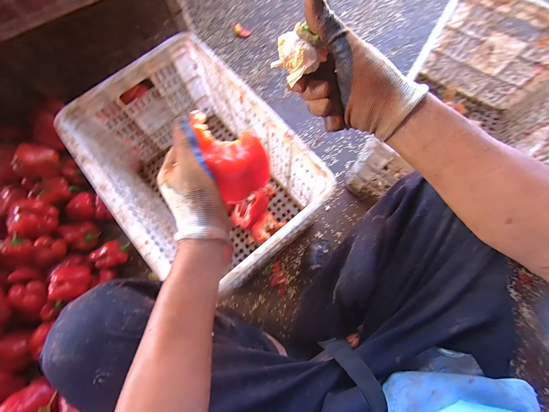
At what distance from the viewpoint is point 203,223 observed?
259 mm

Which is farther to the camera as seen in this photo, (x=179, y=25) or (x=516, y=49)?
(x=179, y=25)

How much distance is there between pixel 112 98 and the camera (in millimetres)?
565

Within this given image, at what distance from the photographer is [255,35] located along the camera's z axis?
89.9cm

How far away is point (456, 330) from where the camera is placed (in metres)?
0.32

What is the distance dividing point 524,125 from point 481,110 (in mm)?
134

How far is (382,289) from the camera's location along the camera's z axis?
396 millimetres

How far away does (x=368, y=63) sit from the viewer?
0.851ft

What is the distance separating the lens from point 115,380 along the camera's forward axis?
25.5 cm

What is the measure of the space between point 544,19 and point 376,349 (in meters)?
0.73

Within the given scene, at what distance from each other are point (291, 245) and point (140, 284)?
17.97 inches

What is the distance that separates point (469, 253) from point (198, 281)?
1.060 feet

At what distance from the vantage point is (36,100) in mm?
748

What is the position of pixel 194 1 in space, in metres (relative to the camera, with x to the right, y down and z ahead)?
(-0.300, -0.763, 0.943)

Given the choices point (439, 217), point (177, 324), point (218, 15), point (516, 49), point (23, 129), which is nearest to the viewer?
point (177, 324)

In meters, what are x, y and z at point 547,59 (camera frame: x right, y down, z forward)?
(0.603, -0.324, 0.557)

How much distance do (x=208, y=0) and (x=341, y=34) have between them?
0.96m

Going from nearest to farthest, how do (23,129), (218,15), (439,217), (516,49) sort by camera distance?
(439,217) < (516,49) < (23,129) < (218,15)

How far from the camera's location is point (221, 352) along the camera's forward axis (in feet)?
1.09

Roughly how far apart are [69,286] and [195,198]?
0.57 metres

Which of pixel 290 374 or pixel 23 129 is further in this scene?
pixel 23 129

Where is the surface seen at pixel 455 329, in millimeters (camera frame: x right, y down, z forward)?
(228, 156, 318)

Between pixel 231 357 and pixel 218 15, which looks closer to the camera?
pixel 231 357
